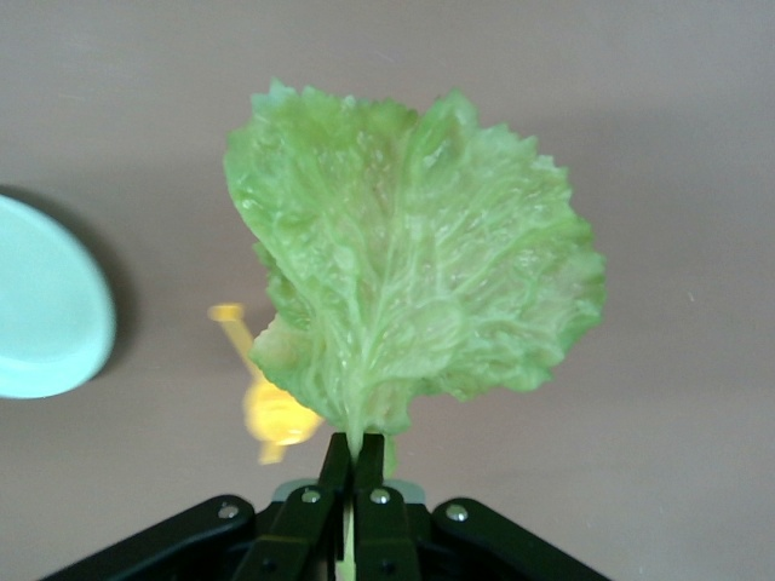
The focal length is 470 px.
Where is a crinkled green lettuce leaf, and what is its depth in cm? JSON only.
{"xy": [431, 260], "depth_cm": 12.5}
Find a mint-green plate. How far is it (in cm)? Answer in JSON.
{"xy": [57, 311], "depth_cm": 42.4}
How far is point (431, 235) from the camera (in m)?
0.124
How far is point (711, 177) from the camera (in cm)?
38.4
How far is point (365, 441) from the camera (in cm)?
14.9
